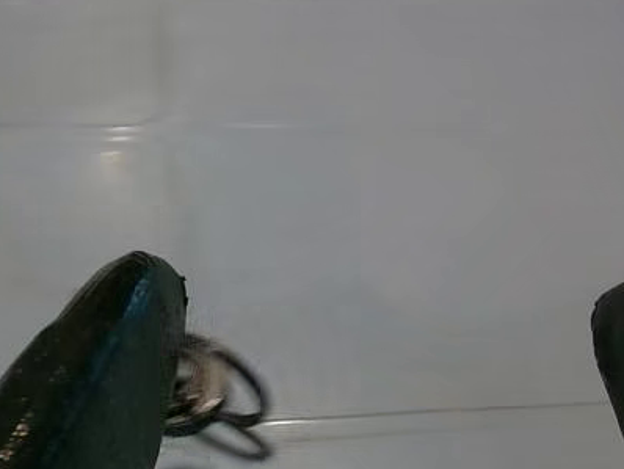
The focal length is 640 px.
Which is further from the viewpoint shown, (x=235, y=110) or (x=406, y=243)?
(x=235, y=110)

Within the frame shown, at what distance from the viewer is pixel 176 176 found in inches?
7.91

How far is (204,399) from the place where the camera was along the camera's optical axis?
142 mm

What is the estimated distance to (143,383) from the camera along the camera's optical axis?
82 mm

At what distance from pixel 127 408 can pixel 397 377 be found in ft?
0.274

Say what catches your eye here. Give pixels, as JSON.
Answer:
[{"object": "key ring", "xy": [212, 391]}]

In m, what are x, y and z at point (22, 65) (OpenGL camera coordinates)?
(-0.105, 0.061, -0.245)

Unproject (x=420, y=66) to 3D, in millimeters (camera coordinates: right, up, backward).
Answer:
(43, 67, -256)

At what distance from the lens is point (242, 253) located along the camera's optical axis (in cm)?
17.6

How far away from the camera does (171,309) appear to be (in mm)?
96

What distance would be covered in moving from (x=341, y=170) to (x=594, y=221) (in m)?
0.080

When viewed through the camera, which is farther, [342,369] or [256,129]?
[256,129]

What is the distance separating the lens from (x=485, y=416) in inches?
5.52

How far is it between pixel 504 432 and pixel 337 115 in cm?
13.0

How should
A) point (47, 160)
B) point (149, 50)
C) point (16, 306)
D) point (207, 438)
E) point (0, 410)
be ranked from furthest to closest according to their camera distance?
point (149, 50) > point (47, 160) > point (16, 306) > point (207, 438) > point (0, 410)

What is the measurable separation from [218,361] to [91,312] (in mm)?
75

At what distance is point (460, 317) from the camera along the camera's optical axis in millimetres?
161

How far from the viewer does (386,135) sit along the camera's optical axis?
220 millimetres
